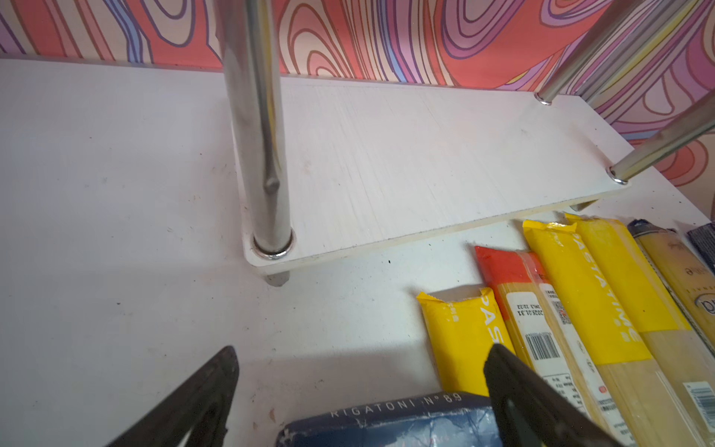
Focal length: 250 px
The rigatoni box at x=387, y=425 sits 0.14 metres from the camera.
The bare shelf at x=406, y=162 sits 0.26 metres from the camera.
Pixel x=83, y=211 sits 0.23 metres from the camera.
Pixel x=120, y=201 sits 0.24 metres from the camera.
